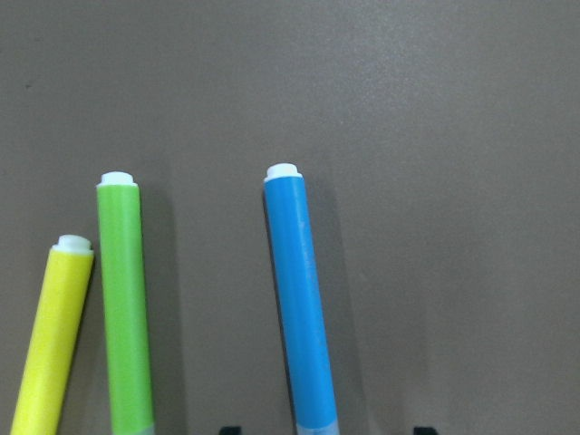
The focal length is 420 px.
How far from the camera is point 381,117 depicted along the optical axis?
6.85 inches

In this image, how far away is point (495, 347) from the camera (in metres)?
0.163

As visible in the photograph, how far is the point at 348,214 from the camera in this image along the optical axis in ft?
0.558

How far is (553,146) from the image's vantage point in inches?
6.71

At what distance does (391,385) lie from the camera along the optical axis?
0.534ft

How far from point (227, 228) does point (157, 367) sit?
6.2 centimetres

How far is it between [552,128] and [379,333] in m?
0.110

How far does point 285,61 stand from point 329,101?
2.6 cm

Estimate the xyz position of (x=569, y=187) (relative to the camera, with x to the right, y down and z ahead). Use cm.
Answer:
(11.3, -1.2, 16.9)

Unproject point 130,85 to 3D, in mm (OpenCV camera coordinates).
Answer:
(-68, -56, 178)

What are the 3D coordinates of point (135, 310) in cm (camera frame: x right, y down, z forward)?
(-5.9, 3.6, 15.8)

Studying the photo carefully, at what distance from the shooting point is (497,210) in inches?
6.64

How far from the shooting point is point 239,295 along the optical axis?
0.551ft

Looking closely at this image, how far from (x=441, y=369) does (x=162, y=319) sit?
112mm

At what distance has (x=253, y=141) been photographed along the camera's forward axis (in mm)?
174

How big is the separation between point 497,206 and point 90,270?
16.6cm

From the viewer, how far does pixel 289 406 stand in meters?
0.163

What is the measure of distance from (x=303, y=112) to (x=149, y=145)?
0.217 feet
